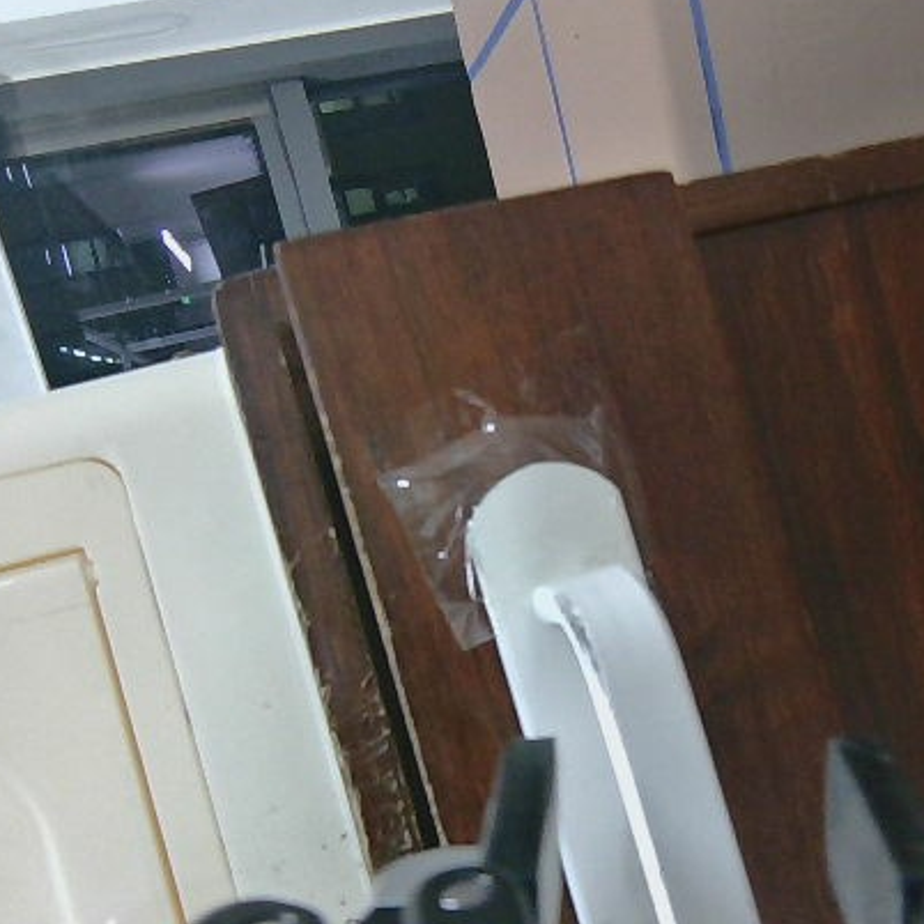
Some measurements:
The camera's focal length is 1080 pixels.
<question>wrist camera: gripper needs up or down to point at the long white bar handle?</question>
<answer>Up.</answer>
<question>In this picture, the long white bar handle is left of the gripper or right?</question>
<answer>Left.</answer>
